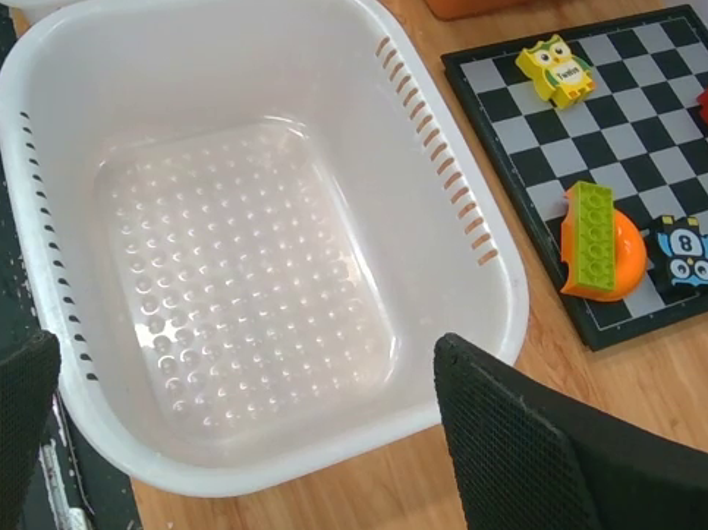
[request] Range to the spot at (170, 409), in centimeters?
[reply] 47.1 cm.
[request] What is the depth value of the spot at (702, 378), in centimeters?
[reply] 59.8 cm.
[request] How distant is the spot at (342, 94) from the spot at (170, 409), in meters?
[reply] 0.290 m.
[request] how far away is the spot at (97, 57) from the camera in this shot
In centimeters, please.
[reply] 44.3 cm.
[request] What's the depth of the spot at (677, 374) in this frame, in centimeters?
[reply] 59.3 cm.
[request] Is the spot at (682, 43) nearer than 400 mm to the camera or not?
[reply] Nope.
